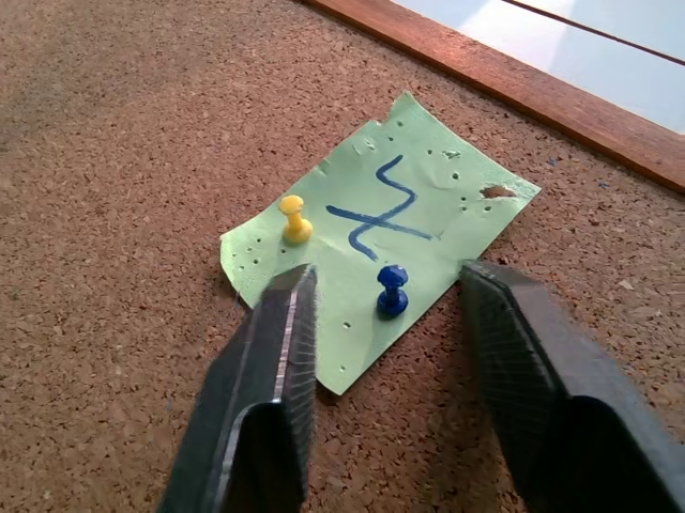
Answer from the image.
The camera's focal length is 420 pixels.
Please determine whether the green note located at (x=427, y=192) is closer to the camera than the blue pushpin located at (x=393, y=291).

No.

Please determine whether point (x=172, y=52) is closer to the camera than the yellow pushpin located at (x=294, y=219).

No.

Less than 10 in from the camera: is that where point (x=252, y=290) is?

Yes.

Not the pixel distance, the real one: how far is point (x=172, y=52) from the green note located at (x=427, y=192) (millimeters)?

114 mm.

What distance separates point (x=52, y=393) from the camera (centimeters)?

9.8 cm.

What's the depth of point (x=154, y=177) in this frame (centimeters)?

12.9 cm.

